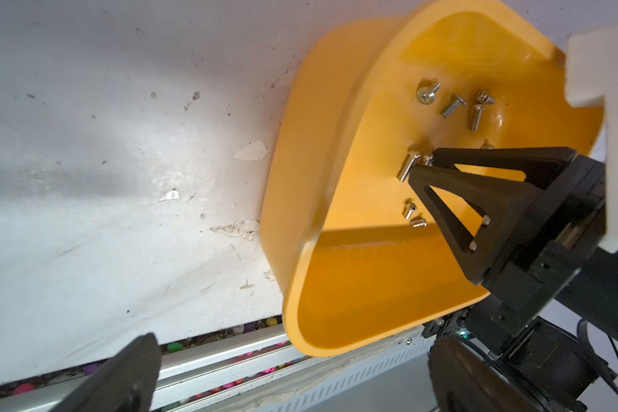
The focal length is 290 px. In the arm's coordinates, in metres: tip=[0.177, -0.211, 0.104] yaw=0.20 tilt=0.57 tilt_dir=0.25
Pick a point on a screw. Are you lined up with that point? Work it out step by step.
Screw: at (456, 101)
Where the gripper would land: (217, 229)
Error right in the picture ≈ 0.176 m
Error up in the picture ≈ 0.054 m
Picture right, in the arm's axes = (cos(yaw), sin(yaw)) = (cos(0.20), sin(0.20)) = (0.980, 0.199)
Picture up, in the arm's axes = (-sin(yaw), cos(yaw)) = (-0.199, 0.980)
Move = error right × picture right + error up × picture up = 0.176 × (0.980, 0.199) + 0.054 × (-0.199, 0.980) = (0.162, 0.088) m
Target = tip + move = (0.177, -0.211) + (0.162, 0.088) = (0.339, -0.123) m
Length of the move = √(0.162² + 0.088²) = 0.184 m
Lined up (within 0.02 m)? 0.184 ≥ 0.02, so no
